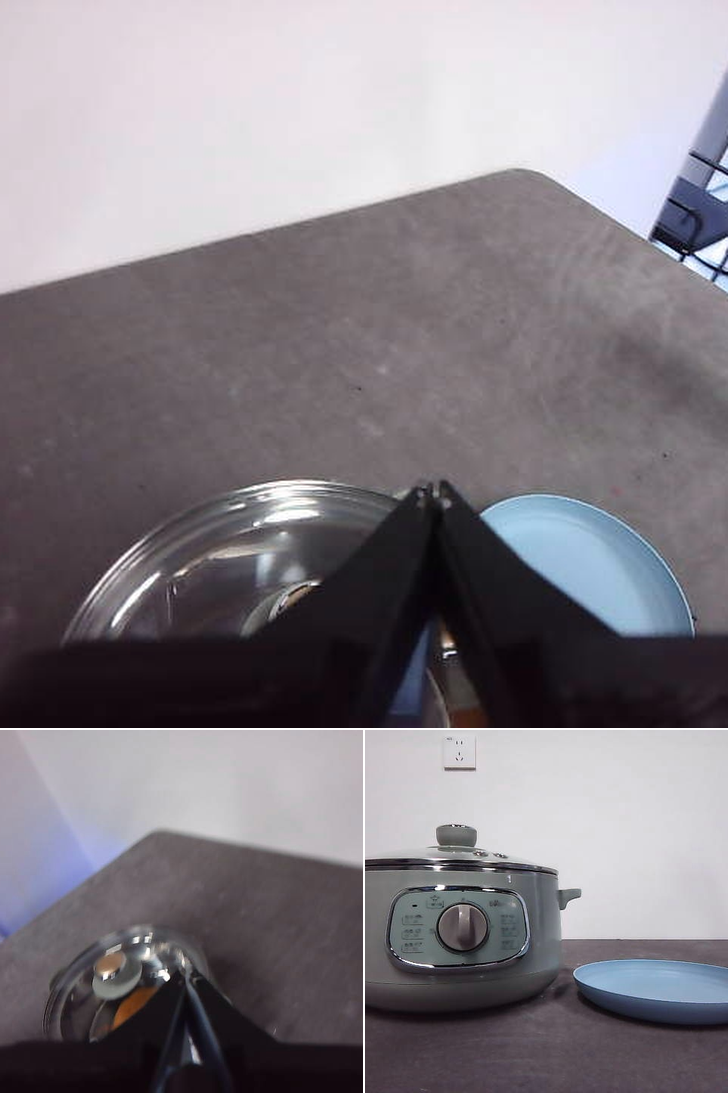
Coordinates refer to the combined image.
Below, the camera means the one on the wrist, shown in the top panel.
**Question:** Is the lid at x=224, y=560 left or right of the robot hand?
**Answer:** left

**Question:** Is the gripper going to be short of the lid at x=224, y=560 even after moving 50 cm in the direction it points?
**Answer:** No

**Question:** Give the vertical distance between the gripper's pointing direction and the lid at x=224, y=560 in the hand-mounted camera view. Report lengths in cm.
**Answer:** down by 17.9

